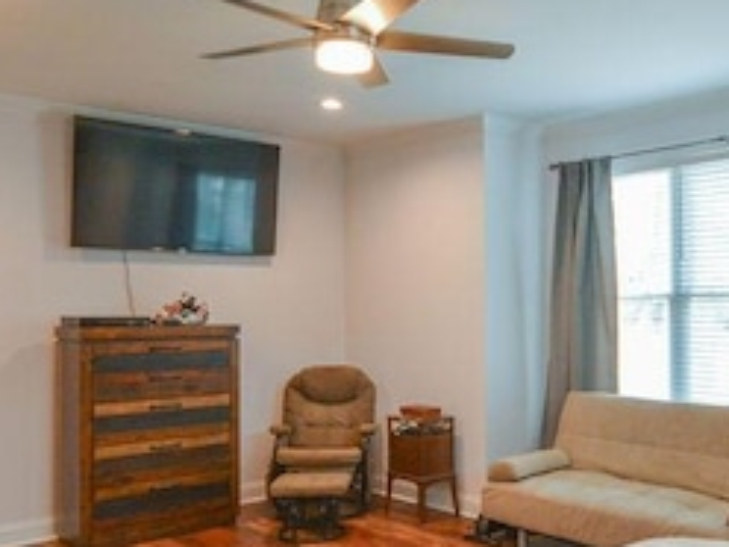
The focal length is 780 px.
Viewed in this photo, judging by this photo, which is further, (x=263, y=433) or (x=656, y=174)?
(x=263, y=433)

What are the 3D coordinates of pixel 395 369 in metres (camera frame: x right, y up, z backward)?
(0.27, -0.71, -5.82)

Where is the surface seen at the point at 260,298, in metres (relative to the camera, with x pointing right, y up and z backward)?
(-0.70, -0.19, -5.98)

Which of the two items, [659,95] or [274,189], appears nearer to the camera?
[659,95]

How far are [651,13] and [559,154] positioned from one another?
2.09m

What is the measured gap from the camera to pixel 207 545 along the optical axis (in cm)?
483

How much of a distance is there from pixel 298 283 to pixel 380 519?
1.89 meters

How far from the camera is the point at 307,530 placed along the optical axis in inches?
196

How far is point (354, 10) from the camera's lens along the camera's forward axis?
2.57 meters

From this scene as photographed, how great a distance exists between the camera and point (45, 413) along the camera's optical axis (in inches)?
205

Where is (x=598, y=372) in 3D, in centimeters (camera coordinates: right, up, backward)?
(152, -64, -483)

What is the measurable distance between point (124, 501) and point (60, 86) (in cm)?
241

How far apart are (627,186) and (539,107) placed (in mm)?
763

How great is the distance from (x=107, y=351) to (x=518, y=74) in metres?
2.86

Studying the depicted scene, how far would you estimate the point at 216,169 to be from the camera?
5634mm

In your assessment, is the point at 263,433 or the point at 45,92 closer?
the point at 45,92

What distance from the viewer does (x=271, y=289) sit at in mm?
6025

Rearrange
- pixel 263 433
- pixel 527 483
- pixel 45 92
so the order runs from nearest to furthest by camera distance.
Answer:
pixel 527 483 → pixel 45 92 → pixel 263 433

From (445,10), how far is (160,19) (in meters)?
1.23

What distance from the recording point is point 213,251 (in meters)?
5.70

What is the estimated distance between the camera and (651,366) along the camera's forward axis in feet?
15.3

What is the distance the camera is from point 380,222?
601 cm

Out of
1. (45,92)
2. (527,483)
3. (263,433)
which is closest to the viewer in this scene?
(527,483)
